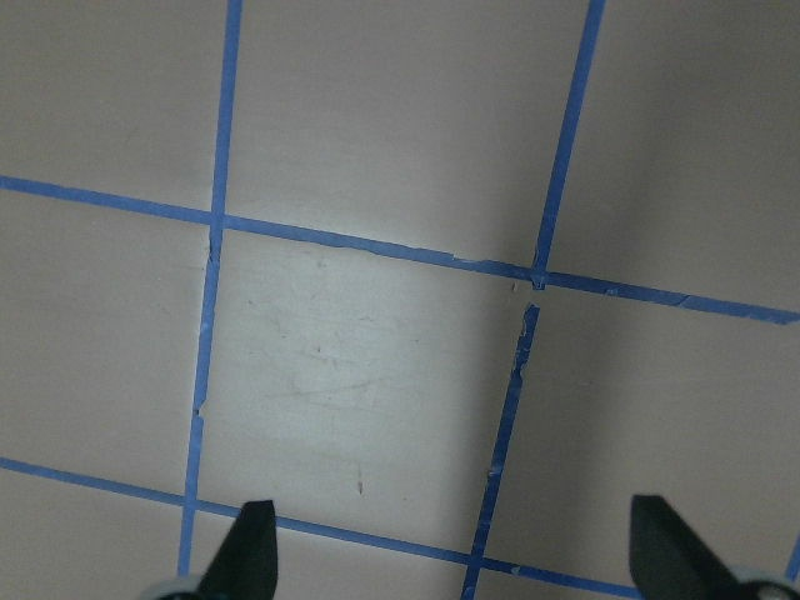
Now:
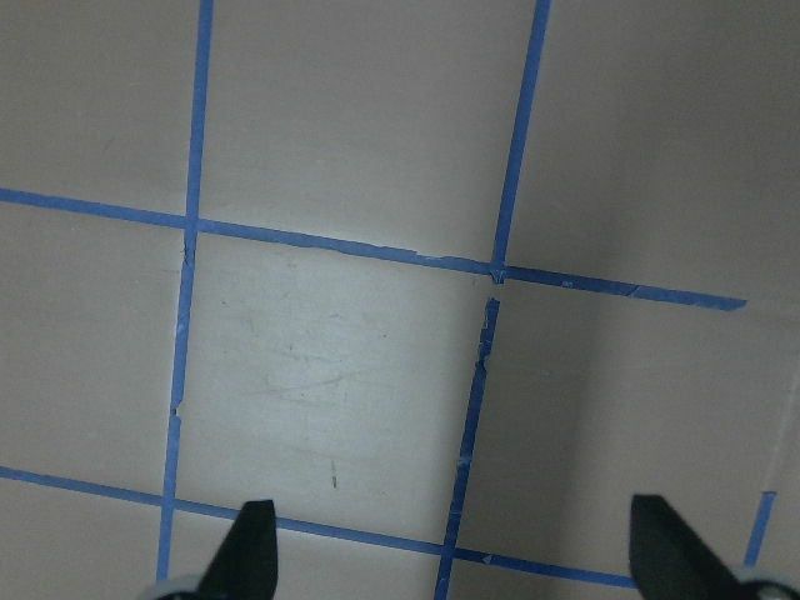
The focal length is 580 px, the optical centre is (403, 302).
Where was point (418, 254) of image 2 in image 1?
[454, 257]
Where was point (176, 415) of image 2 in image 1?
[199, 416]
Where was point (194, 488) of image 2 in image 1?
[216, 489]
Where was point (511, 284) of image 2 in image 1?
[552, 290]
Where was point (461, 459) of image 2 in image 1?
[493, 469]
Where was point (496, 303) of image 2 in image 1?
[536, 309]
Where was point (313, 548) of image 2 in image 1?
[336, 553]
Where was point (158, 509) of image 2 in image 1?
[179, 509]
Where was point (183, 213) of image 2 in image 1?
[208, 208]
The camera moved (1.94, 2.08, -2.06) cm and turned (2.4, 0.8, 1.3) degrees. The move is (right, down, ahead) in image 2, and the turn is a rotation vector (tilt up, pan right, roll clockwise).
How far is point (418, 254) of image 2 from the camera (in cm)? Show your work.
In image 1: (454, 257)
Lens distortion: small
With the camera's turn undone = (454, 257) rotated by (-2.4, -0.8, -1.3) degrees = (445, 280)
Shift in x = 445 − 418 = 27 px
Pixels from centre = 445 − 403 = 42 px
Depth = (focal length × move right − pixels from centre × move ahead) / shift = (580 × 1.94 − 42 × (-2.06)) / 27 = (1125.2 − (-86.52)) / 27 = 1211.72 / 27 = 44.9 cm
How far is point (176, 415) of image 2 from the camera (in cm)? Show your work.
In image 1: (199, 416)
Lens distortion: small
With the camera's turn undone = (199, 416) rotated by (-2.4, -0.8, -1.3) degrees = (191, 447)
Shift in y = 447 − 415 = 32 px
Pixels from centre = 447 − 302 = 145 px
Depth = (focal length × move down − pixels from centre × move ahead) / shift = (580 × 2.08 − 145 × (-2.06)) / 32 = (1206.4 − (-298.7)) / 32 = 1505.1 / 32 = 47.0 cm
